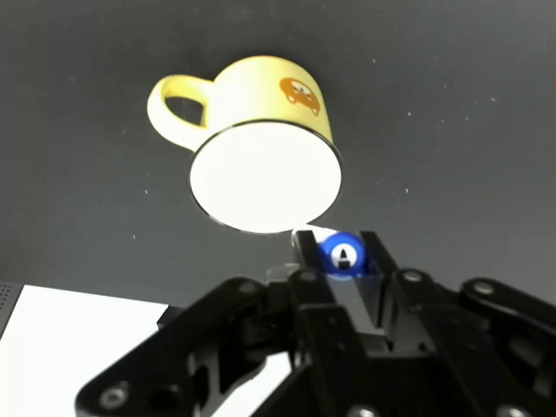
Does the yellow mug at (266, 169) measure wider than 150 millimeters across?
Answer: Nope
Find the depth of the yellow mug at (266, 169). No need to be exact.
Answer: 252 millimeters
